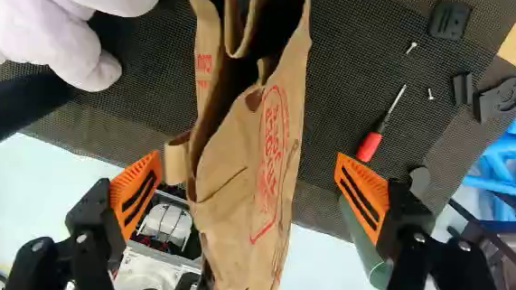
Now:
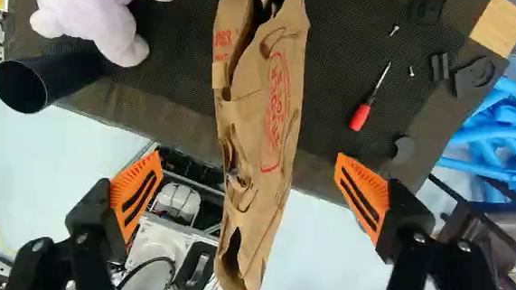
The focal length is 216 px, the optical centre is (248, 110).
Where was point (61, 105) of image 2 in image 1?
[28, 133]
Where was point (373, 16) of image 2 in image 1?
[386, 31]
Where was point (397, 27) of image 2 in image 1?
[414, 43]
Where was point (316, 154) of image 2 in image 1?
[319, 186]
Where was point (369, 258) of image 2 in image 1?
hidden
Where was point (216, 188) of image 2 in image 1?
hidden
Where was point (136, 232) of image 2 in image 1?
[120, 264]
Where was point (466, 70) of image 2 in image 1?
[492, 92]
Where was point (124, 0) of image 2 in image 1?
[80, 16]
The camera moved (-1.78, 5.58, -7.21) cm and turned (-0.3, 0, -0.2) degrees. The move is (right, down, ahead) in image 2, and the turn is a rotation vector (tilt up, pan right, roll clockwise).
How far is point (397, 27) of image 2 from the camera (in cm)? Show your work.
Same point in image 1: (414, 43)
Lens distortion: small
Without the rotation = (414, 43) rotated by (0.3, 0, 0.2) degrees = (415, 42)
Parallax in x = 415 - 397 = 18 px
Pixels from centre = 415 - 248 = 167 px
Depth = (focal length * move right - pixels from centre * move ahead) / parallax = (216 * (-1.78) - 167 * (-7.21)) / 18 = (-384.48 - (-1204.07)) / 18 = 819.59 / 18 = 45.5 cm
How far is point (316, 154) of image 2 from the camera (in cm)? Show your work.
Same point in image 1: (319, 186)
Lens distortion: small
Without the rotation = (319, 186) rotated by (0.3, 0, 0.2) degrees = (319, 185)
Parallax in y = 185 - 154 = 31 px
Pixels from centre = 185 - 110 = 75 px
Depth = (focal length * move down - pixels from centre * move ahead) / parallax = (216 * 5.58 - 75 * (-7.21)) / 31 = (1205.28 - (-540.75)) / 31 = 1746.03 / 31 = 56.3 cm
